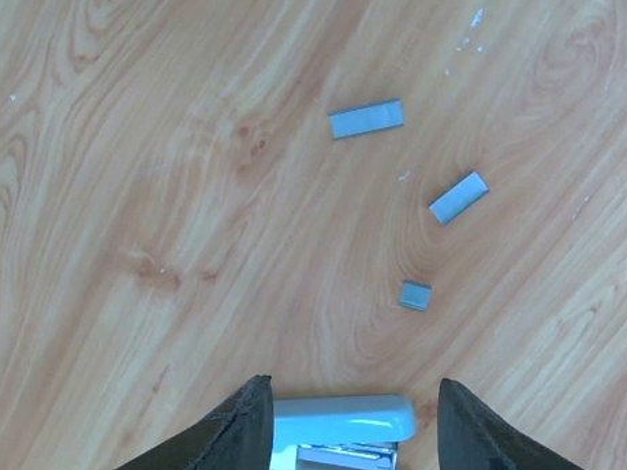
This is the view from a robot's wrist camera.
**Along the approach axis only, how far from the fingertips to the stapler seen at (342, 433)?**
approximately 65 mm

